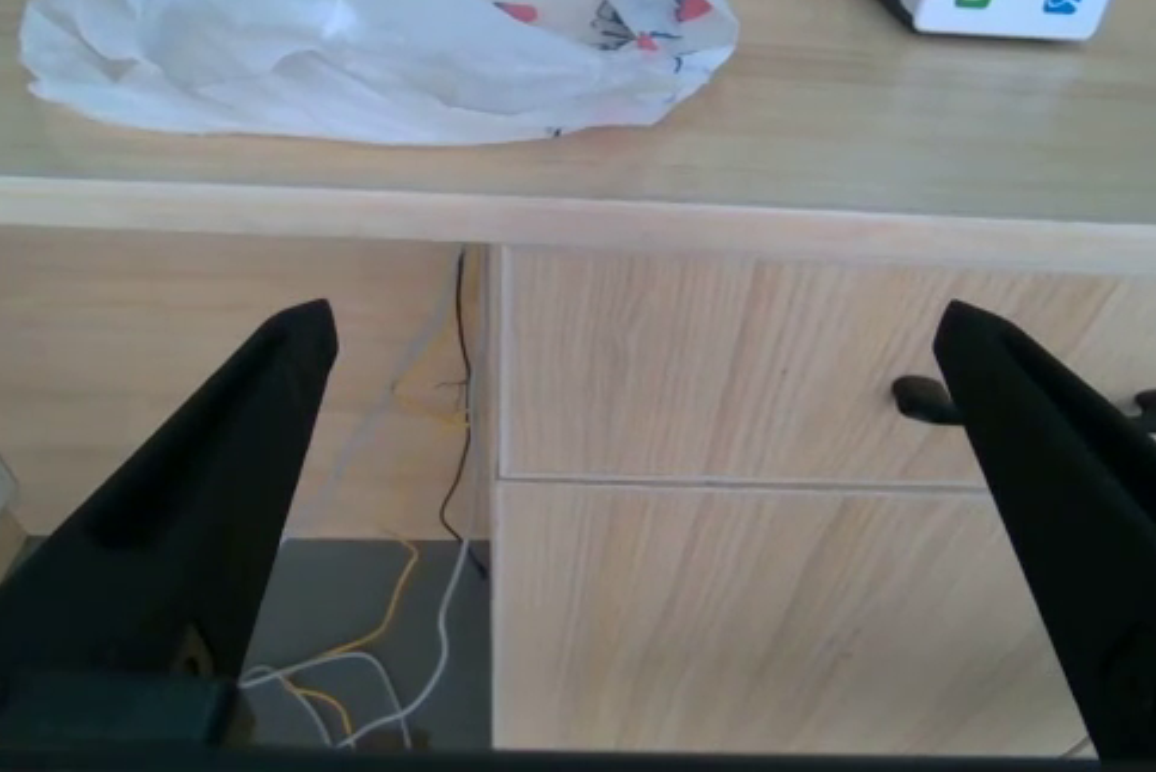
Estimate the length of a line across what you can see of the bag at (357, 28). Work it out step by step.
True span ~ 27.6 cm
Edge pixels: (22, 28), (736, 28)
Apparent span = 736 - 22 = 714 px
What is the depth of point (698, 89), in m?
0.327
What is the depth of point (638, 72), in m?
0.286
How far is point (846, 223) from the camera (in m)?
0.259
